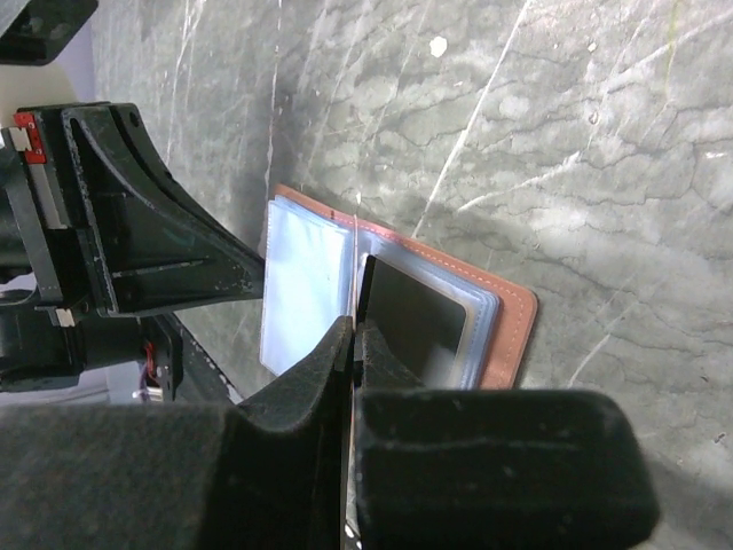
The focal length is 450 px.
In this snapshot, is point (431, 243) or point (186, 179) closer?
point (431, 243)

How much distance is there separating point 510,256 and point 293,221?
0.368ft

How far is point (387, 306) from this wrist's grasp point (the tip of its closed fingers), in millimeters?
27

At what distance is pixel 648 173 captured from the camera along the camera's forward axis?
110mm

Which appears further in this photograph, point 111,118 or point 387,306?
point 111,118

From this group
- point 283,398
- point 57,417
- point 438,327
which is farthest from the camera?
point 438,327

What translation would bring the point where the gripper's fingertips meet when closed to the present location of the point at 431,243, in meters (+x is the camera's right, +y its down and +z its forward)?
(0.024, -0.027, 0.018)

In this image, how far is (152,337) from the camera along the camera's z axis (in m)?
0.450

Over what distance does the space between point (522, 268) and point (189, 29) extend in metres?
0.316

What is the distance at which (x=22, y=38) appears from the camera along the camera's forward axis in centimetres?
18.2

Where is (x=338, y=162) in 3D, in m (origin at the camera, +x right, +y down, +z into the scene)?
(-0.017, -0.050, 0.207)

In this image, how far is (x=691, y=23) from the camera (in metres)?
0.101

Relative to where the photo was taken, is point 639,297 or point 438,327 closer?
point 639,297

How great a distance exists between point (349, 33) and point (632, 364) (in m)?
0.166

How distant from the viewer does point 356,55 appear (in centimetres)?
18.9

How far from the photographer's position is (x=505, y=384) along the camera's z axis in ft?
0.474

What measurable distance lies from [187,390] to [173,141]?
22.2 cm

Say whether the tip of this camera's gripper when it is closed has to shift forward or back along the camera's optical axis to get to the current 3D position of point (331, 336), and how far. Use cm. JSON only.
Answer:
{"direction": "back", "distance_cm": 2.4}

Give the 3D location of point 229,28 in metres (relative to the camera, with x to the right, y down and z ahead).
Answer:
(-0.091, -0.152, 0.278)

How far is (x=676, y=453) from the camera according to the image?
112 mm

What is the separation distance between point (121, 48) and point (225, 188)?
11.93 inches

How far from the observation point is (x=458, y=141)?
154mm

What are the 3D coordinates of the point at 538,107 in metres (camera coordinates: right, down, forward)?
(0.048, -0.048, 0.131)

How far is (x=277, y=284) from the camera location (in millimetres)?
233

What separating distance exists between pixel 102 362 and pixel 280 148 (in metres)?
0.326

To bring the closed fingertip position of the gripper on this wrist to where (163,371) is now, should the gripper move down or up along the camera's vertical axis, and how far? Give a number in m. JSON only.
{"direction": "down", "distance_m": 0.076}

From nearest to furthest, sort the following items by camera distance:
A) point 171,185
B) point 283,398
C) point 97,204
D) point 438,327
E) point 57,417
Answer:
point 57,417 < point 283,398 < point 438,327 < point 97,204 < point 171,185
